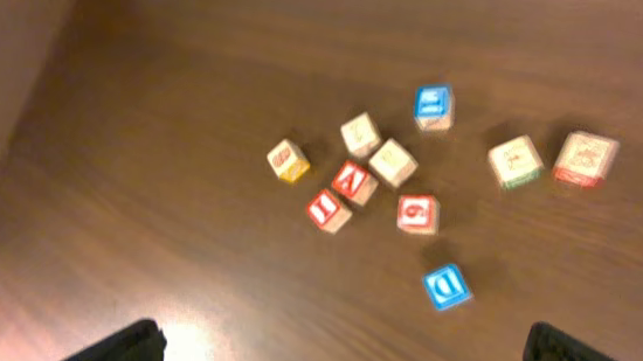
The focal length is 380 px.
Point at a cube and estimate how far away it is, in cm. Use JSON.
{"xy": [514, 158], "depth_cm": 31.8}
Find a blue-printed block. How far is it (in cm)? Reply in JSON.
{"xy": [450, 292], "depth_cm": 31.4}
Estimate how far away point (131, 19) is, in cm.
65.8
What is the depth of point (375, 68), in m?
0.432
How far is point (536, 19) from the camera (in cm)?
37.1
